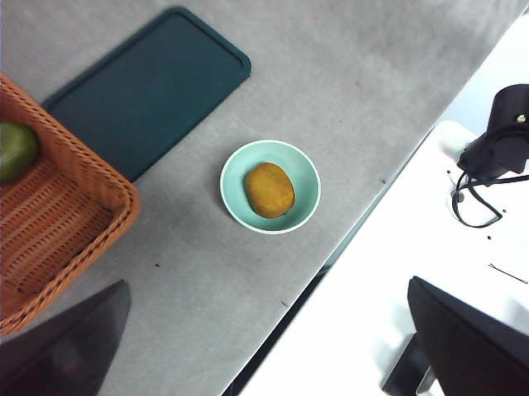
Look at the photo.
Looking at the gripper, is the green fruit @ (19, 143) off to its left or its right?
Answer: Left.
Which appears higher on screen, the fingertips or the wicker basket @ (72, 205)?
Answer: The wicker basket @ (72, 205).
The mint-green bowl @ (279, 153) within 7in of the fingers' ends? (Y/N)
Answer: N.
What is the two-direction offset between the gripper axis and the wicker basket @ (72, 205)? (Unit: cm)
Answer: 23.7cm left, 9.4cm down.
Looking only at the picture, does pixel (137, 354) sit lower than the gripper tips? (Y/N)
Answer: Y.
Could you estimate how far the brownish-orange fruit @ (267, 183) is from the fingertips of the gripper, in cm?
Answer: About 33.5cm.
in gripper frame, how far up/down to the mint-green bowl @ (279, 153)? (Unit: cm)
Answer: 4.1cm down.
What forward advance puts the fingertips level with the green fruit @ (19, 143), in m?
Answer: About 0.309m.
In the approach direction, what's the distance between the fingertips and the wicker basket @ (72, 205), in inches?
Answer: About 12.3in.
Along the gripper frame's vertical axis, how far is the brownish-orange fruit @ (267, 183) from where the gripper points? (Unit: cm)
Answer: 7.1cm down.
